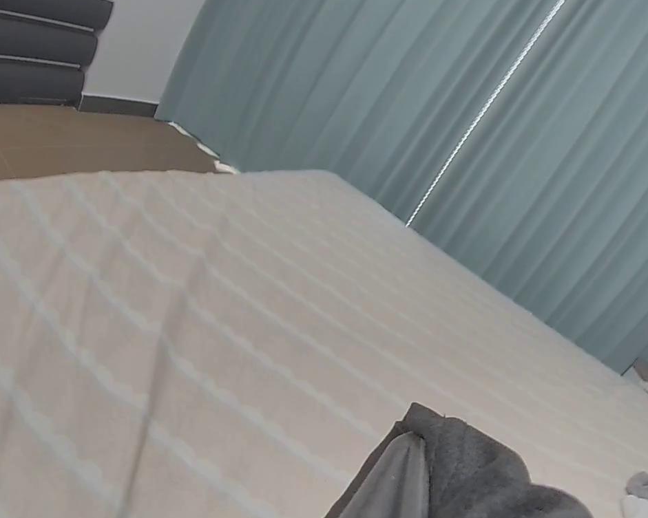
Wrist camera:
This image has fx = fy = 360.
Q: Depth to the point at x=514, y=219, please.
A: 1.338 meters
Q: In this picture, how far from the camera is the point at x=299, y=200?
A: 0.928 meters
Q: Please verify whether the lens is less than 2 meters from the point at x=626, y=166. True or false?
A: true
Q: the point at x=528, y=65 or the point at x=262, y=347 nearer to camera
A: the point at x=262, y=347
